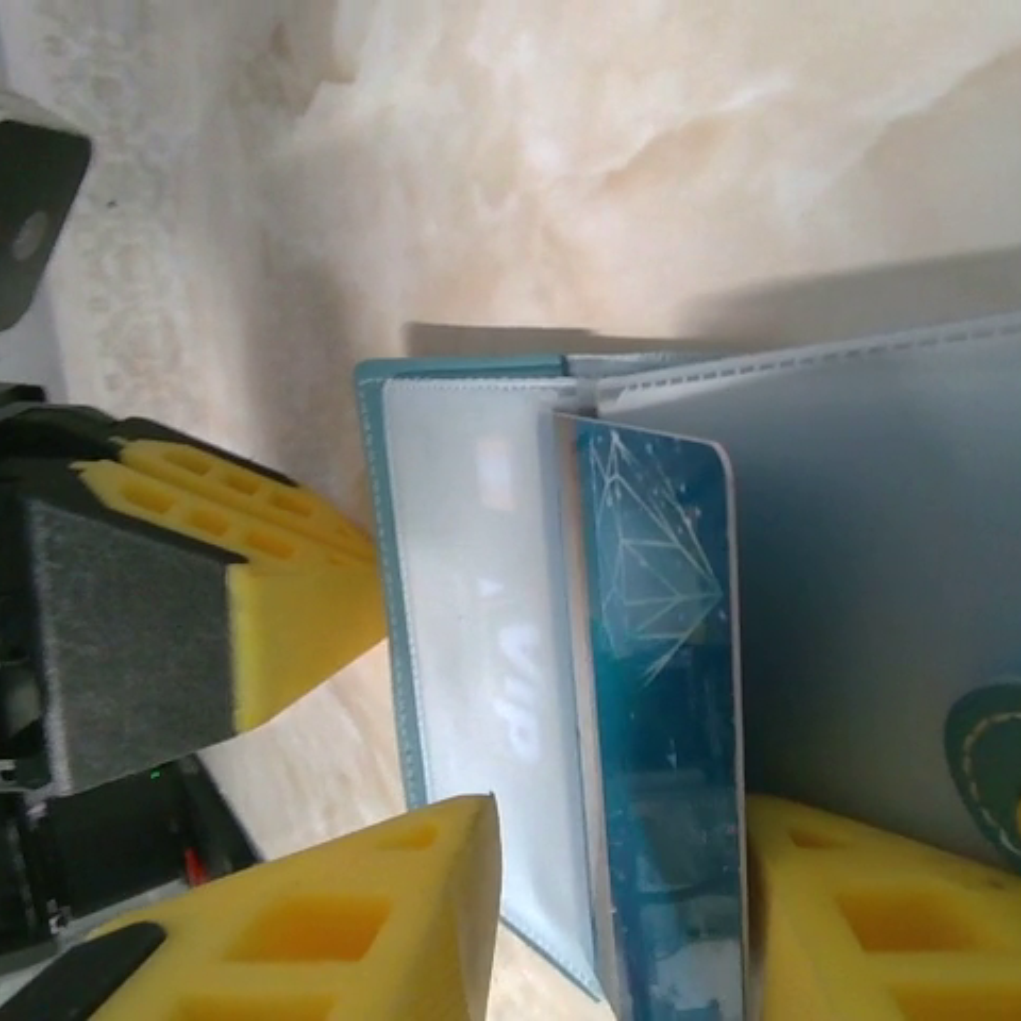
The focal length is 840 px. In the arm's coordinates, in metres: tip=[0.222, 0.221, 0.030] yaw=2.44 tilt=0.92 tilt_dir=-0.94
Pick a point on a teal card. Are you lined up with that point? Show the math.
Teal card: pixel (664, 681)
Where the gripper would land if it went straight down: (616, 835)
Error right in the picture ≈ 0.008 m
Error up in the picture ≈ 0.021 m
Picture right, in the arm's axes = (cos(yaw), sin(yaw)) = (cos(2.44), sin(2.44)) = (-0.764, 0.645)
Picture up, in the arm's axes = (-sin(yaw), cos(yaw)) = (-0.645, -0.764)
Move = error right * picture right + error up * picture up = 0.008 * (-0.764, 0.645) + 0.021 * (-0.645, -0.764) = (-0.020, -0.011) m
Goal = tip + move = (0.222, 0.221) + (-0.020, -0.011) = (0.202, 0.210) m
Distance to move = sqrt((-0.020)^2 + (-0.011)^2) = 0.023 m
Lined up (within 0.02 m)? 0.023 >= 0.02, so no
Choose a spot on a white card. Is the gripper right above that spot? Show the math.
White card: pixel (488, 681)
Where the gripper would land if it went straight down: (616, 835)
Error right in the picture ≈ -0.048 m
Error up in the picture ≈ -0.004 m
Picture right, in the arm's axes = (cos(yaw), sin(yaw)) = (cos(2.44), sin(2.44)) = (-0.764, 0.645)
Picture up, in the arm's axes = (-sin(yaw), cos(yaw)) = (-0.645, -0.764)
Move = error right * picture right + error up * picture up = -0.048 * (-0.764, 0.645) + (-0.004) * (-0.645, -0.764) = (0.039, -0.028) m
Goal = tip + move = (0.222, 0.221) + (0.039, -0.028) = (0.261, 0.193) m
Distance to move = sqrt(0.039^2 + (-0.028)^2) = 0.048 m
Lined up (within 0.02 m)? 0.048 >= 0.02, so no
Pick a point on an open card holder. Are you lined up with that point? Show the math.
Open card holder: pixel (909, 534)
Where the gripper would land if it went straight down: (616, 835)
Error right in the picture ≈ 0.022 m
Error up in the picture ≈ 0.036 m
Picture right, in the arm's axes = (cos(yaw), sin(yaw)) = (cos(2.44), sin(2.44)) = (-0.764, 0.645)
Picture up, in the arm's axes = (-sin(yaw), cos(yaw)) = (-0.645, -0.764)
Move = error right * picture right + error up * picture up = 0.022 * (-0.764, 0.645) + 0.036 * (-0.645, -0.764) = (-0.040, -0.013) m
Goal = tip + move = (0.222, 0.221) + (-0.040, -0.013) = (0.182, 0.208) m
Distance to move = sqrt((-0.040)^2 + (-0.013)^2) = 0.042 m
Lined up (within 0.02 m)? 0.042 >= 0.02, so no
